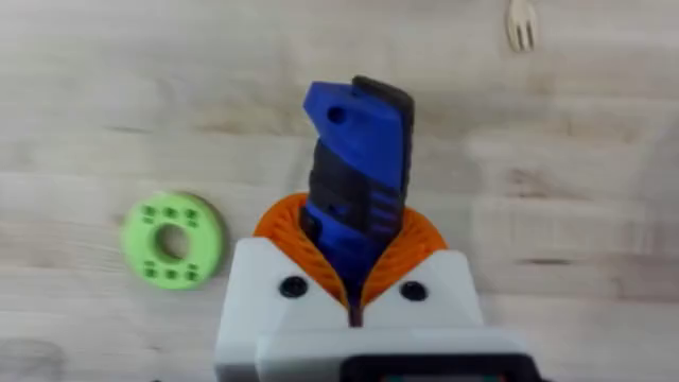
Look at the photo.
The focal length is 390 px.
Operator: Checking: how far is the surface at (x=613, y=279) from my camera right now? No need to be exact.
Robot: 36 centimetres
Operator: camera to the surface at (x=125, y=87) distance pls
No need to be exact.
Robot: 36 centimetres
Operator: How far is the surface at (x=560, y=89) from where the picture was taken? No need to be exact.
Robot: 35 centimetres
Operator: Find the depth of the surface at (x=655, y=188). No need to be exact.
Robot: 36 centimetres
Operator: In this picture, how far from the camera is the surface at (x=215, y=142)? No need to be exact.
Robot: 36 centimetres
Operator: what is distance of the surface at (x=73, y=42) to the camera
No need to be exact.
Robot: 35 centimetres
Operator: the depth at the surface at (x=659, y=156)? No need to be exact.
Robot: 36 centimetres
